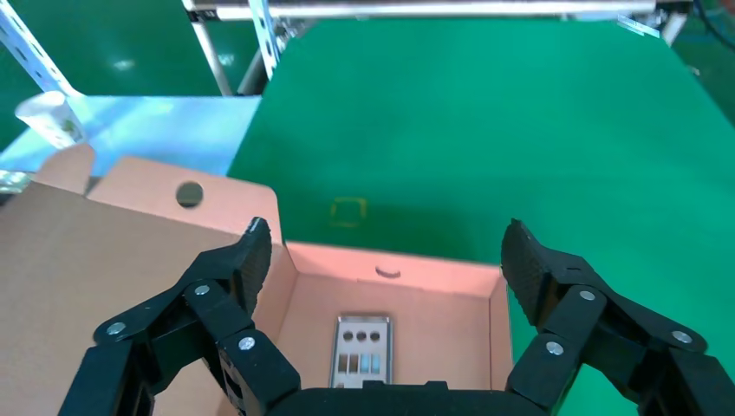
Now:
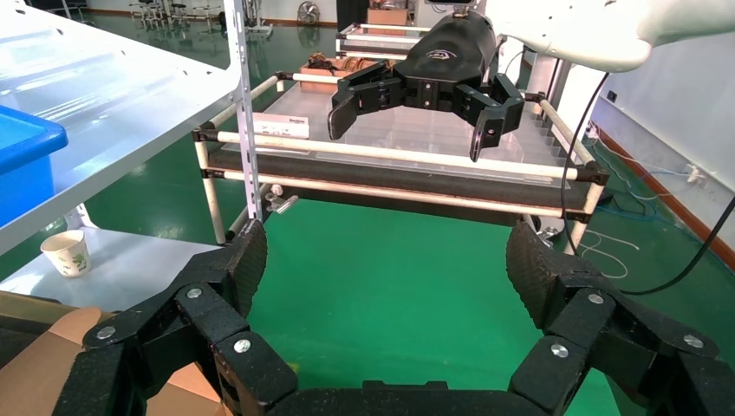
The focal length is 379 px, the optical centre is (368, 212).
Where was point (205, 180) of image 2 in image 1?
[196, 26]
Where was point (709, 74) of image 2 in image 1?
out of view
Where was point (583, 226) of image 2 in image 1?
[681, 21]
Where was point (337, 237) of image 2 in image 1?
[379, 59]
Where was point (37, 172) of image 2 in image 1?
out of view
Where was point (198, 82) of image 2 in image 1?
out of view
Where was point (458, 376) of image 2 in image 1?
[574, 198]
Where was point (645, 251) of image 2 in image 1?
[709, 78]
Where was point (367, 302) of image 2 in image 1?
[435, 127]
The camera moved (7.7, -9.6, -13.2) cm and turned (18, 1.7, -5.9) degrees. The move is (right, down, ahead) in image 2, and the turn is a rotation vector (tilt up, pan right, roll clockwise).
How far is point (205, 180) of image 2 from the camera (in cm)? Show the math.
In image 1: (196, 26)
Lens distortion: small
With the camera's turn undone = (196, 26) rotated by (-18, -1.7, 5.9) degrees = (213, 141)
Shift in y = 141 − 180 = -39 px
Pixels from centre = 141 − 212 = -71 px
Depth = (focal length × move down − pixels from centre × move ahead) ÷ shift = (379 × (-9.6) − (-71) × (-13.2)) ÷ (-39) = (-3638.4 − 937.2) ÷ (-39) = -4575.6 ÷ (-39) = 117.3 cm
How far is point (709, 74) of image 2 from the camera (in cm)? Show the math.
In image 1: out of view, so can't triangulate
Depth by eye ≈ 214.5 cm
